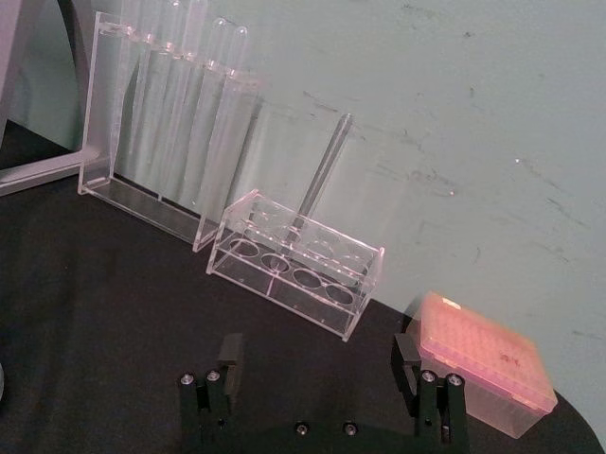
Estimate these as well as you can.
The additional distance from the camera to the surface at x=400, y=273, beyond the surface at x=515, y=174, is 72 millimetres.
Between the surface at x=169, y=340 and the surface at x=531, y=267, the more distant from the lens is the surface at x=531, y=267.
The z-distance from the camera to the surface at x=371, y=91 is 355 millimetres.
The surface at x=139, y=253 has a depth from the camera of 359 millimetres.
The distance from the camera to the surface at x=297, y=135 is 393 millimetres.
